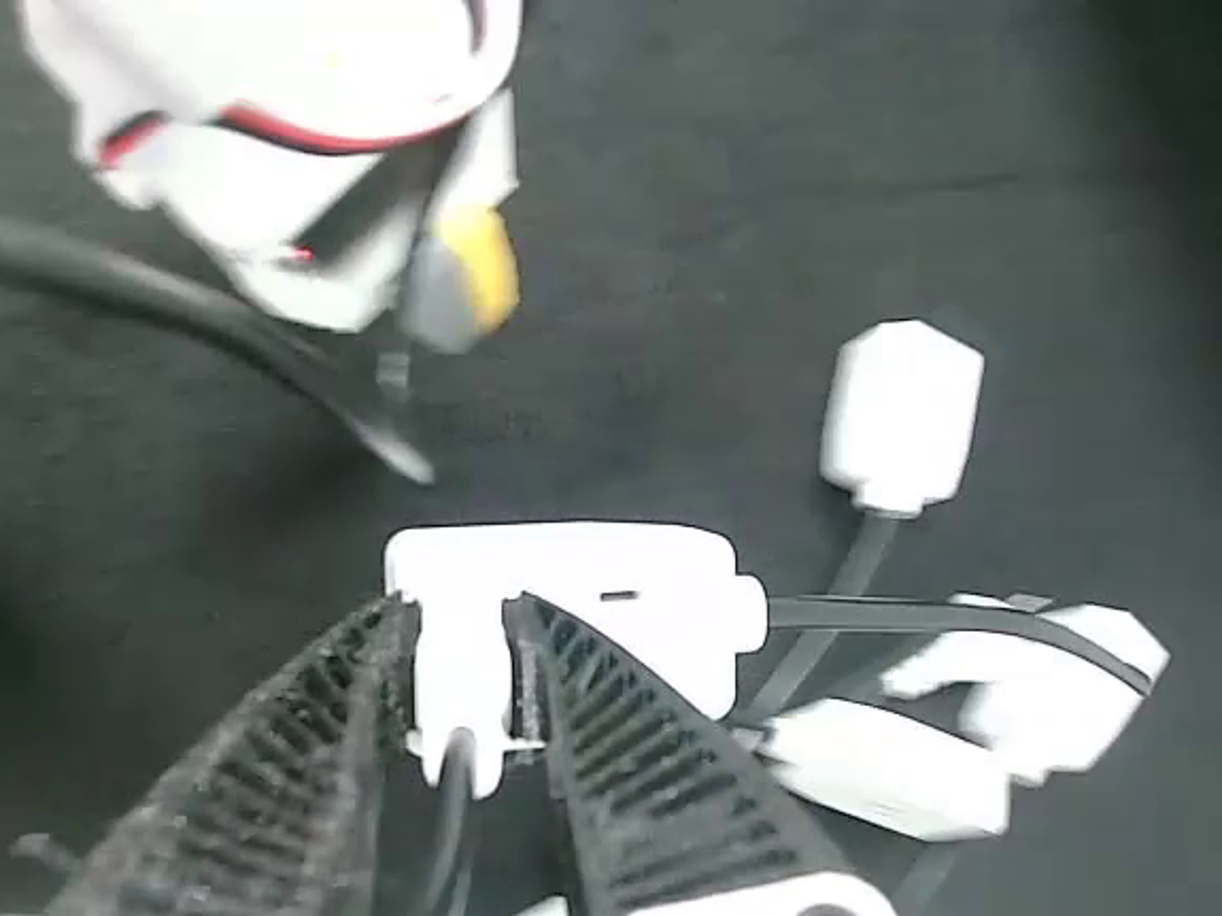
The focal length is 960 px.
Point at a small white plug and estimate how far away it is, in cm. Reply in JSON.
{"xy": [870, 764], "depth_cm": 23.9}
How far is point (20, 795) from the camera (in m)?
0.20
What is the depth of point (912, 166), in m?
0.33
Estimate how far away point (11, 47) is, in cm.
24.1
